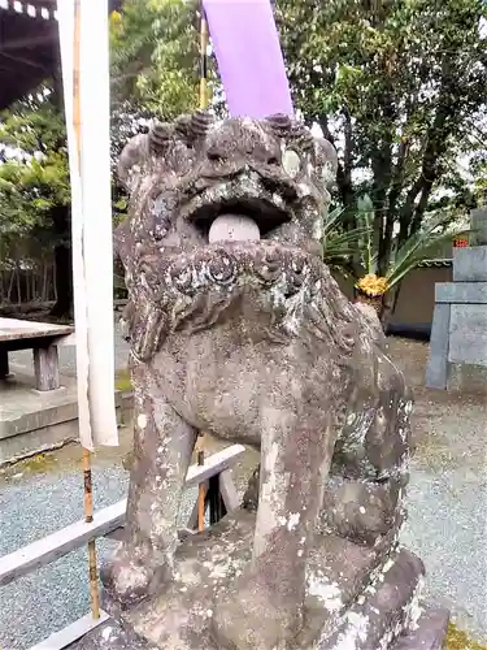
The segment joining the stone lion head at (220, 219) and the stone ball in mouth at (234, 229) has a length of 3cm.
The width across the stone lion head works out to 39cm.
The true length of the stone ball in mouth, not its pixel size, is 8cm.
